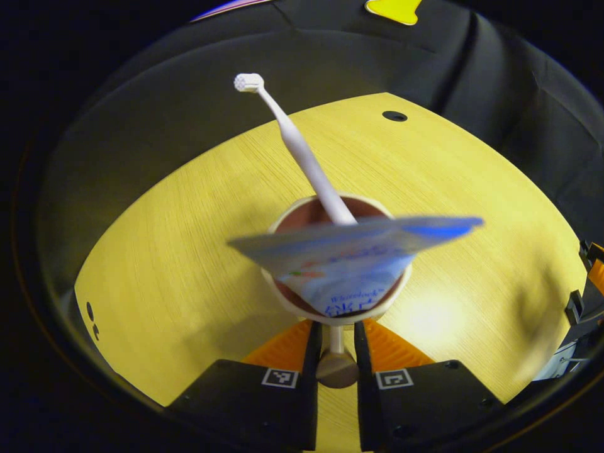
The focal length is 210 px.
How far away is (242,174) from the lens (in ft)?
0.89

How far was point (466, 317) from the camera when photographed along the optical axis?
136 millimetres

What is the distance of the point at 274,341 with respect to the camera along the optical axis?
3.87 inches

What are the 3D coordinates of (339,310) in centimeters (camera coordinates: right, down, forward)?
(1.4, 3.9, 7.4)

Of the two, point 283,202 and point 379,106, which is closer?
point 283,202

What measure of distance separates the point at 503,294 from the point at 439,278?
0.10m

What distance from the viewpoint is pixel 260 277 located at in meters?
0.20

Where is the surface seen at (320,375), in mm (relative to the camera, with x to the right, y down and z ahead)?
(4, 78, 68)

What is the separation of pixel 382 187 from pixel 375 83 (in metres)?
0.34

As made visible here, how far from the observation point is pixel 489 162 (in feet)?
0.79

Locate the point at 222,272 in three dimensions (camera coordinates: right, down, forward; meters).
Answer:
(-0.088, 0.055, 0.202)

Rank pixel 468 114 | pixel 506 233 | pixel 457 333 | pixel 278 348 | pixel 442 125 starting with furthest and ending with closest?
pixel 468 114 → pixel 442 125 → pixel 506 233 → pixel 457 333 → pixel 278 348

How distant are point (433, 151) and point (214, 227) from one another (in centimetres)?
34.9

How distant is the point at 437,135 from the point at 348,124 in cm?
17.5

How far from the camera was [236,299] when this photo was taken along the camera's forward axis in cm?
18.6

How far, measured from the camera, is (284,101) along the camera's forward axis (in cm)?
29.2

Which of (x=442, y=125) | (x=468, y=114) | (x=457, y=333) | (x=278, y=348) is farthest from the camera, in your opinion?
(x=468, y=114)

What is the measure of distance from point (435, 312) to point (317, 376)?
14.9 centimetres

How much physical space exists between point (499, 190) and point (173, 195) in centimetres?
53.2

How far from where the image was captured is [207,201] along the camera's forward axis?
0.26 meters

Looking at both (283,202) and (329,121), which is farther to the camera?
(329,121)

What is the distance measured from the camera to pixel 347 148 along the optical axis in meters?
0.27

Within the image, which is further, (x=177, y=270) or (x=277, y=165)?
(x=277, y=165)
